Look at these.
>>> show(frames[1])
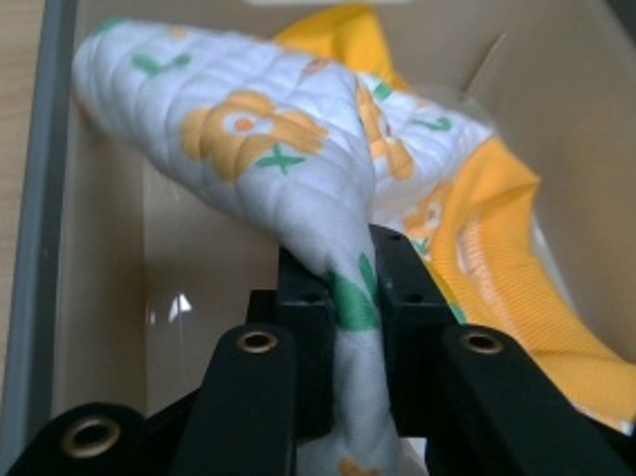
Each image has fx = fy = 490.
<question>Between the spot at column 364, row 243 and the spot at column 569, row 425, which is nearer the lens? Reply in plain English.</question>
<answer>The spot at column 569, row 425 is nearer the lens.</answer>
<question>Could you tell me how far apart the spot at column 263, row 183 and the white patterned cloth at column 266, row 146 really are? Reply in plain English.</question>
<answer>That's roughly 0.009 metres.</answer>
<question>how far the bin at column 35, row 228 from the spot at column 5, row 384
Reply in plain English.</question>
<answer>My estimate is 0.032 metres.</answer>
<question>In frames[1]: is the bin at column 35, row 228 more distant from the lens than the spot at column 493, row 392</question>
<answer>Yes.</answer>
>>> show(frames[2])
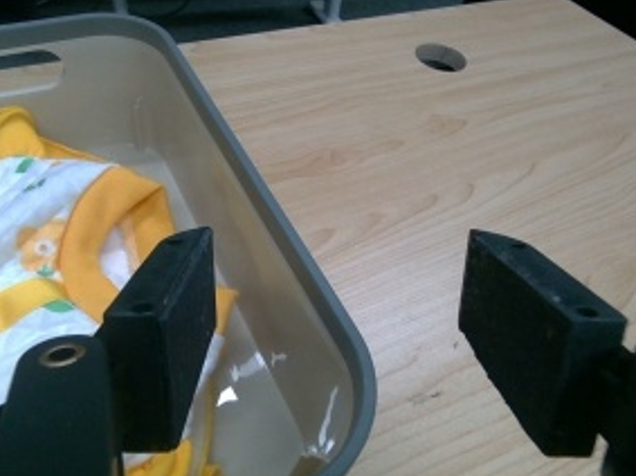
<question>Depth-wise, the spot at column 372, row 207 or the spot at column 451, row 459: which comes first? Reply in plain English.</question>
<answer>It looks like the spot at column 451, row 459 is nearer.</answer>
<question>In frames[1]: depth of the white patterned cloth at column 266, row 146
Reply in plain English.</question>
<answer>0.097 metres.</answer>
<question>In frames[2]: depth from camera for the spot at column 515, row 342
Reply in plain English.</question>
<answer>0.084 metres.</answer>
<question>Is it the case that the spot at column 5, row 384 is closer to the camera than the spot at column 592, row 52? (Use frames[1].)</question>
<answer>Yes.</answer>
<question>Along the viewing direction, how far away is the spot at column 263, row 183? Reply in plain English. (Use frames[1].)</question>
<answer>Approximately 0.093 metres.</answer>
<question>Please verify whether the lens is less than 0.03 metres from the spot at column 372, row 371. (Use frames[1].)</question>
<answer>No.</answer>
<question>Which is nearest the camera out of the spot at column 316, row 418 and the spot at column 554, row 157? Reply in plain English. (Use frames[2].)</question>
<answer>The spot at column 316, row 418, it seems.</answer>
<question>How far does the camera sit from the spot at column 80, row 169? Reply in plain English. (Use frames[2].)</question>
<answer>Looks like 0.241 metres.</answer>
